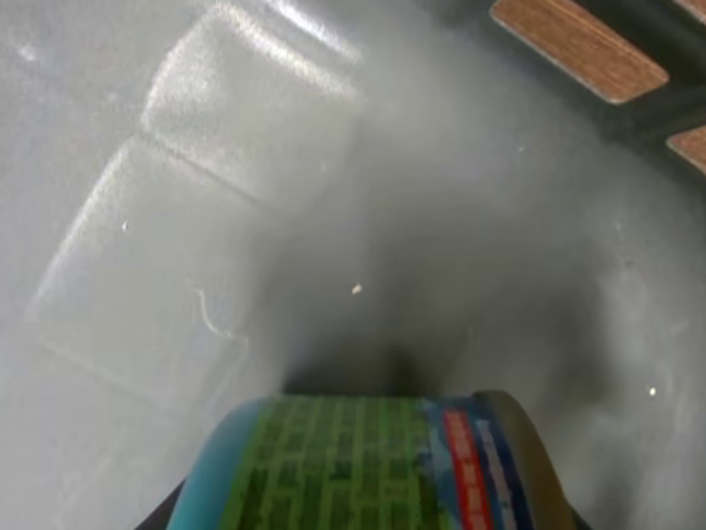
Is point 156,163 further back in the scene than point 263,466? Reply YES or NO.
YES
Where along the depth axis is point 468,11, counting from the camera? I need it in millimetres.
About 91 millimetres from the camera.
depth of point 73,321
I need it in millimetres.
Its depth is about 97 millimetres.
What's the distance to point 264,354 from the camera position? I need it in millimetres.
102 millimetres from the camera.
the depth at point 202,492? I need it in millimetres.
Point 202,492 sits about 68 millimetres away.
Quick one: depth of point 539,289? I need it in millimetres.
It's roughly 105 millimetres from the lens.
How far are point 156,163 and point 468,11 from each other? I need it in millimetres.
Best guess: 59 millimetres.
